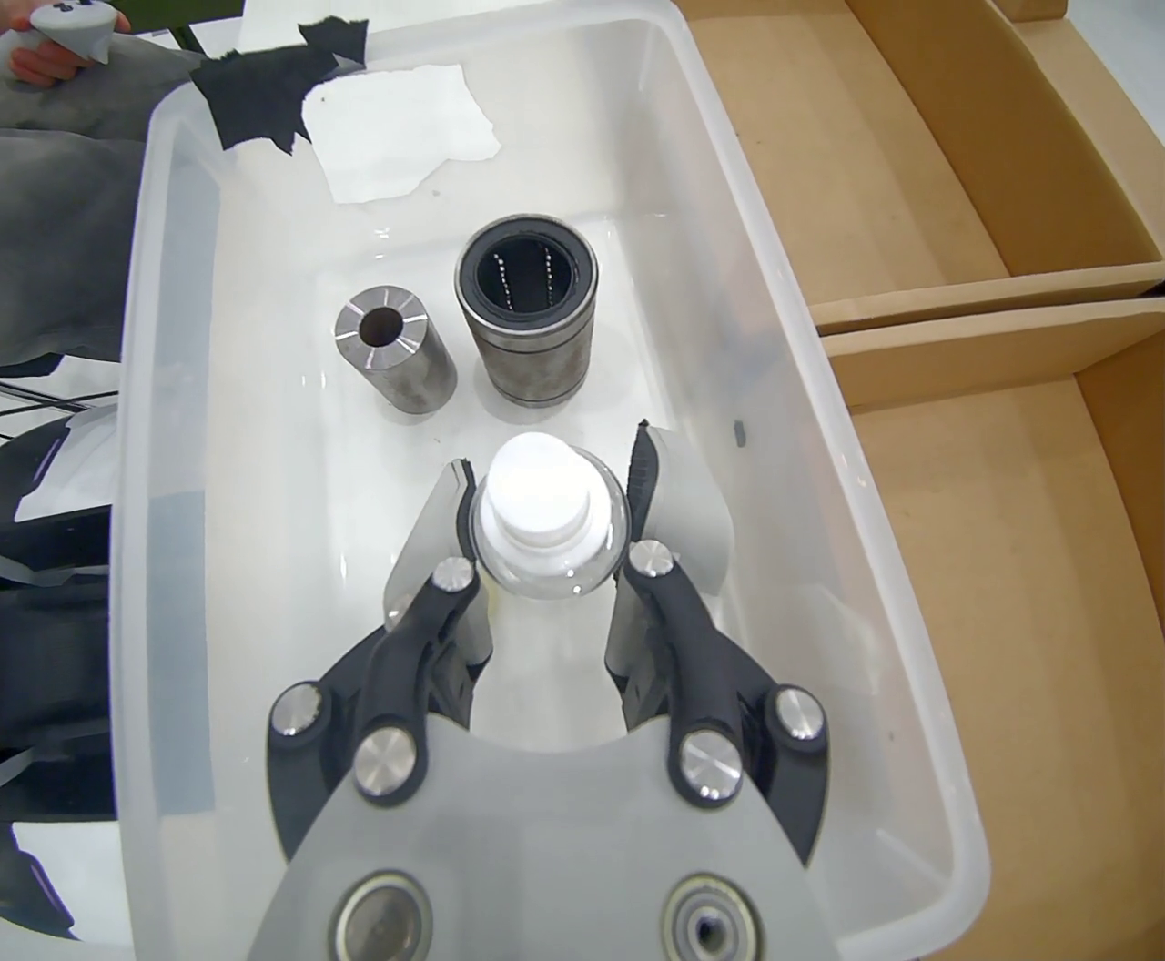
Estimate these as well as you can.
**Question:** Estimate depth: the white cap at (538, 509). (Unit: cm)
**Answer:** 9.0 centimetres.

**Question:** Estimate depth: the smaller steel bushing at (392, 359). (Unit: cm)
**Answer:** 16.9 centimetres.

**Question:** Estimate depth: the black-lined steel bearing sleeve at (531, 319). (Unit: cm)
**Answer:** 14.9 centimetres.

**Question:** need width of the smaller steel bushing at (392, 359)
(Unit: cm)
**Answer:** 3.5 centimetres.

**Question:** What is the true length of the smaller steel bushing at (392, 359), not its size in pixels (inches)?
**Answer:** 2.3 inches.

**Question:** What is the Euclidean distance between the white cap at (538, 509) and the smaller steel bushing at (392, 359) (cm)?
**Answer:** 11.2 centimetres.

